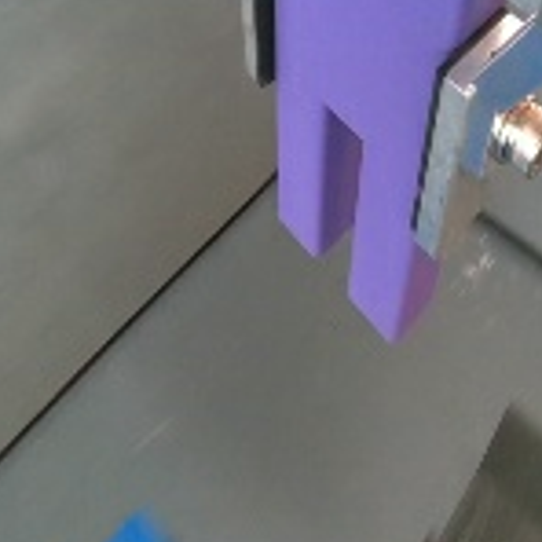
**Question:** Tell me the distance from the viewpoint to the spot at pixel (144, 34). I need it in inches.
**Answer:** It's roughly 17.9 inches from the lens.

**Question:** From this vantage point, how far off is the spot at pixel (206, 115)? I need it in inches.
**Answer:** I'd say 19.1 inches.

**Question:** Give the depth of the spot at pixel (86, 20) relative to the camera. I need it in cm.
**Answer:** 43.5 centimeters or so.

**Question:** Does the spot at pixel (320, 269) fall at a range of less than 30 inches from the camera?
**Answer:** Yes.

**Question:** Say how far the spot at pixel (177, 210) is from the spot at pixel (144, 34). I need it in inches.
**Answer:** roughly 4.2 inches

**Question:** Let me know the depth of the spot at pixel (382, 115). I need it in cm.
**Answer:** I'd say 13.6 centimeters.

